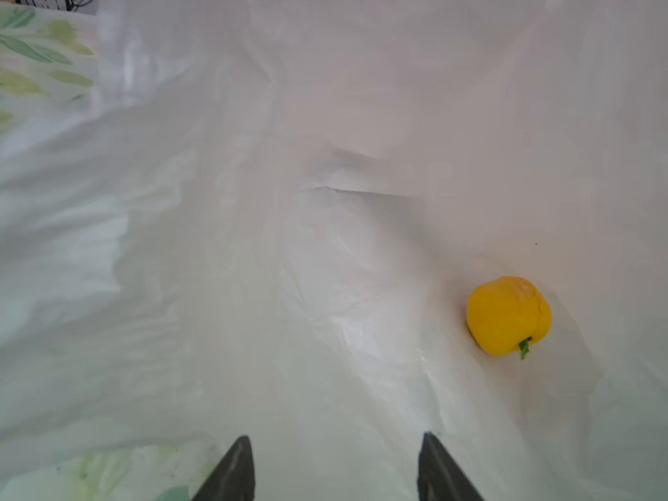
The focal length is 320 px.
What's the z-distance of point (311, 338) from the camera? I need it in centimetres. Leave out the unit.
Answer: 24.0
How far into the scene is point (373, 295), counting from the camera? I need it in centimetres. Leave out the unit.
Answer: 28.2
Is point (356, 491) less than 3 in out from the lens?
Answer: no
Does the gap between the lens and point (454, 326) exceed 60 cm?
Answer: no
